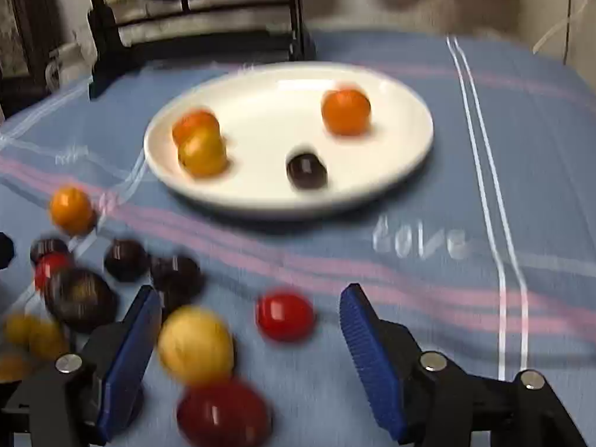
**Which is farther away in this picture, the cherry tomato at pixel (284,315) or the orange at pixel (346,108)? Answer in a sentence.**
Of the cherry tomato at pixel (284,315) and the orange at pixel (346,108), the camera is farther from the orange.

**For this image, determine the depth of the white oval plate. Answer in a sentence.**
From where the picture was taken, the white oval plate is about 15.0 in away.

**What's the actual width across the orange at pixel (346,108)? Answer in a sentence.**
A gripper closing on the orange at pixel (346,108) needs an opening of about 1.7 in.

**the cherry tomato at pixel (284,315), width
Answer in a sentence.**
The width across the cherry tomato at pixel (284,315) works out to 1.2 in.

**Can you tell how far the pale yellow fruit at pixel (196,345) is from the camera? Answer in a sentence.**
The camera is separated from the pale yellow fruit at pixel (196,345) by 6.0 in.

